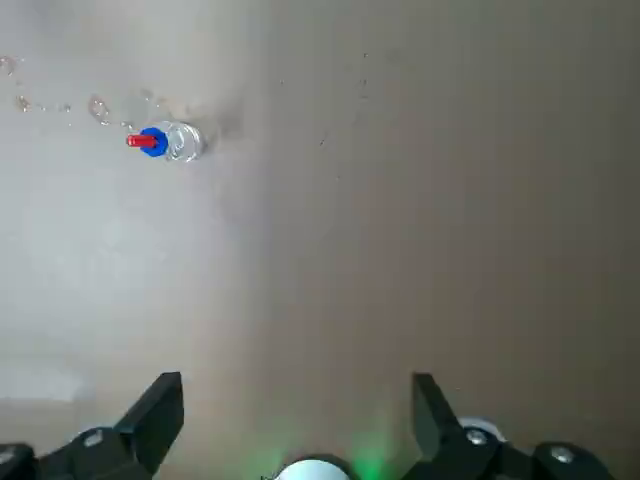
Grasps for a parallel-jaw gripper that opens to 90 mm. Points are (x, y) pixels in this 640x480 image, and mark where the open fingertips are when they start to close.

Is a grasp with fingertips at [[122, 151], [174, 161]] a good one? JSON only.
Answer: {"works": false, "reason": "slips"}

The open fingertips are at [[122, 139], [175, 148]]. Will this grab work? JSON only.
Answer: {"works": true}

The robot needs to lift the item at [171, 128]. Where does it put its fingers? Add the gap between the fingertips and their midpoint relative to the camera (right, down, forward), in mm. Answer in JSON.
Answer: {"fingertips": [[147, 165], [148, 117]], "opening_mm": 58, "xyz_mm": [-213, -123, 474]}

